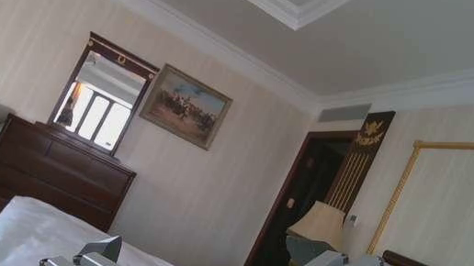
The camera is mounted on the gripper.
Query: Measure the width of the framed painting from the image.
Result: About 0.81 m.
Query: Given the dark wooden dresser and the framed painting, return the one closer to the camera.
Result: The dark wooden dresser.
